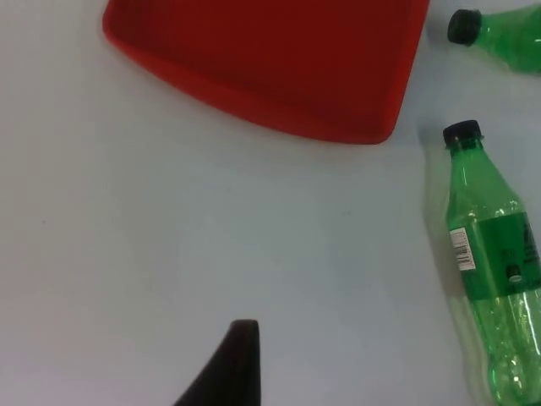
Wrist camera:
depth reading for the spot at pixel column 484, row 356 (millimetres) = 439
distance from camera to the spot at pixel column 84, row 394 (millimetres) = 369
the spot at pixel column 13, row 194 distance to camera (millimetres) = 385
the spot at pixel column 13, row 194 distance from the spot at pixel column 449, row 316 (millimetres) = 358
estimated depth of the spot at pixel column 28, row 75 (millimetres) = 405
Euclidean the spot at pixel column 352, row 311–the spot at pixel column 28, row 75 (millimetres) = 315
